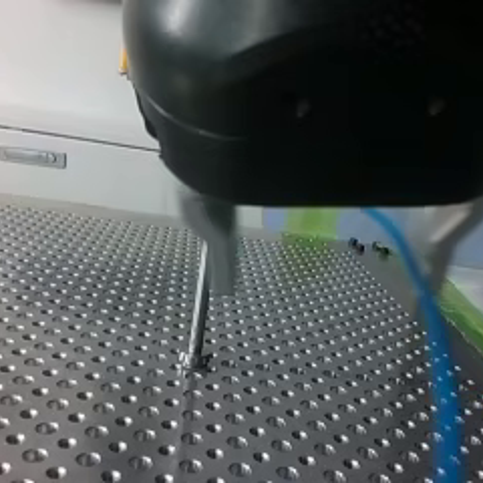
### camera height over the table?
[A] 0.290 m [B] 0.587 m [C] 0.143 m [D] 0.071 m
C

